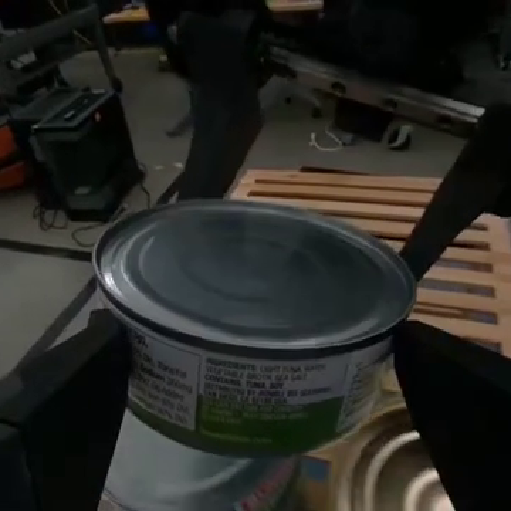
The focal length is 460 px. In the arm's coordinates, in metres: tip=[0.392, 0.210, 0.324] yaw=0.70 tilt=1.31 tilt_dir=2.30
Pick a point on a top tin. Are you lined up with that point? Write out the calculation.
Top tin: pixel (247, 274)
Spot straight below the gripper: (269, 339)
Offset right in the image ~ -0.004 m
Offset up in the image ~ 0.010 m
Image right, in the arm's axes = (cos(yaw), sin(yaw)) = (cos(0.70), sin(0.70)) = (0.765, 0.644)
Image up, in the arm's axes = (-sin(yaw), cos(yaw)) = (-0.644, 0.765)
Move = offset right * image right + offset up * image up = -0.004 * (0.765, 0.644) + 0.010 * (-0.644, 0.765) = (-0.010, 0.005) m
Target = tip + move = (0.392, 0.210) + (-0.010, 0.005) = (0.382, 0.215) m
Distance to move = sqrt((-0.010)**2 + 0.005**2) = 0.011 m
Lined up (within 0.02 m)? 0.011 < 0.02, so yes
